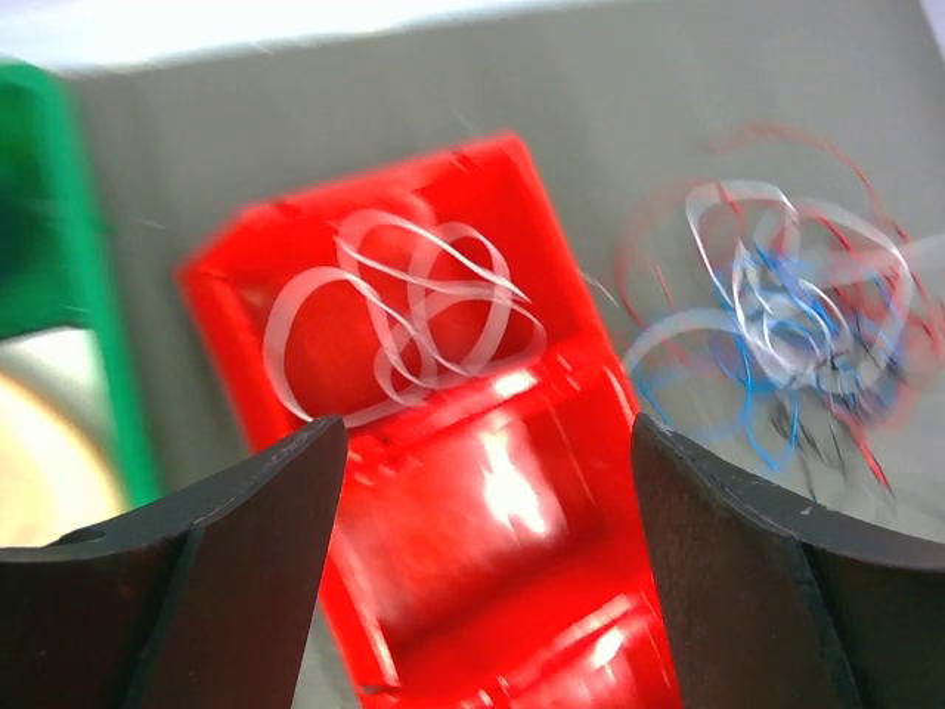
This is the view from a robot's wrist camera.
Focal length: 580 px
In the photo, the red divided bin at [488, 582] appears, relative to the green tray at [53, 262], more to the right.
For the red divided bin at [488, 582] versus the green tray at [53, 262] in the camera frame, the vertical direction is down.
